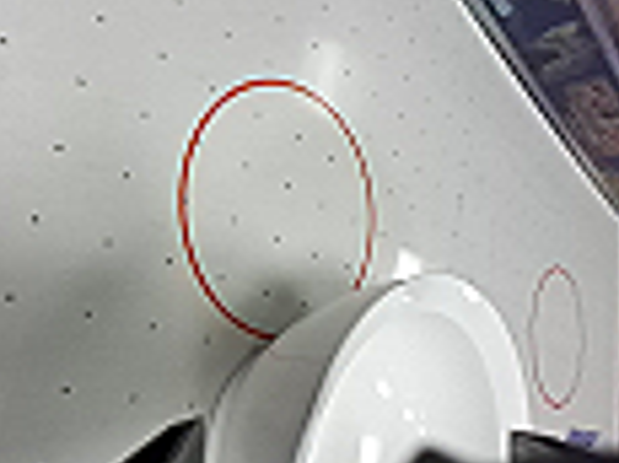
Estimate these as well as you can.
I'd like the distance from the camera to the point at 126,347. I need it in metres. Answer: 0.170 m.
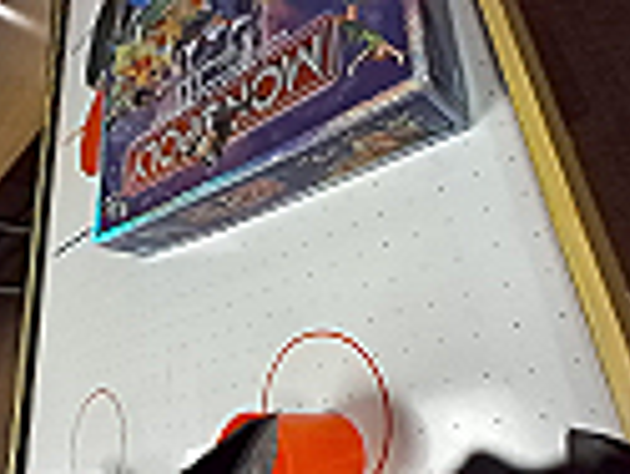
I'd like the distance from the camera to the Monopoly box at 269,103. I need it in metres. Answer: 0.343 m.
